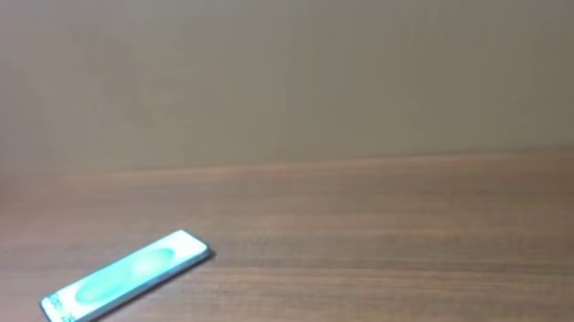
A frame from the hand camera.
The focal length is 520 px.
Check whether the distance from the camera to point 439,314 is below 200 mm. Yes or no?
No.
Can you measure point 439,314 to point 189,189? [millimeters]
405
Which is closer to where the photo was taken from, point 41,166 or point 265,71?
point 265,71
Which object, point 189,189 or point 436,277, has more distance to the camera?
point 189,189
